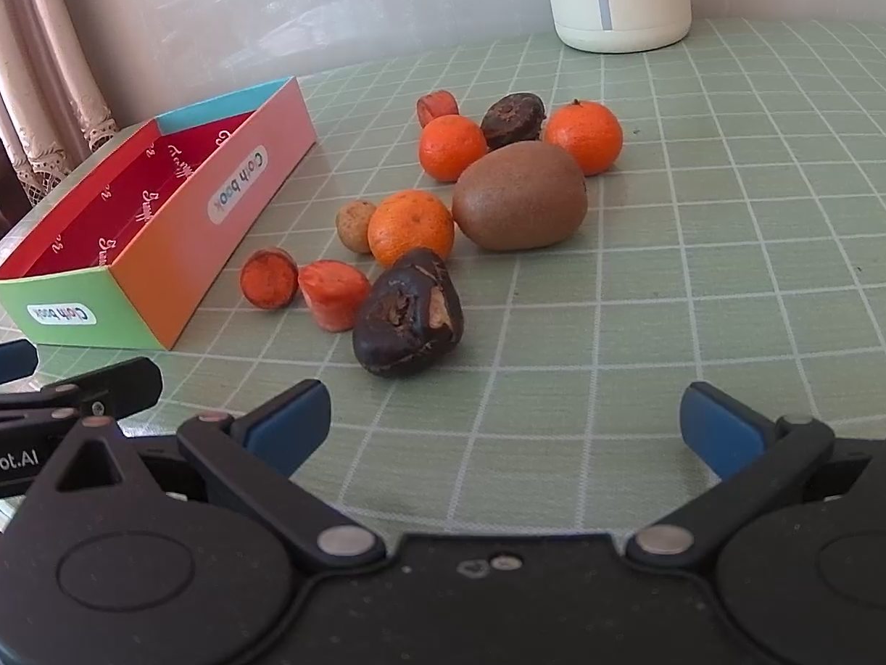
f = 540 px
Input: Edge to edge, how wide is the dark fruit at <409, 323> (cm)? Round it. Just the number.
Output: 5
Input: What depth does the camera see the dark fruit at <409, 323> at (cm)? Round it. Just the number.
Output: 19
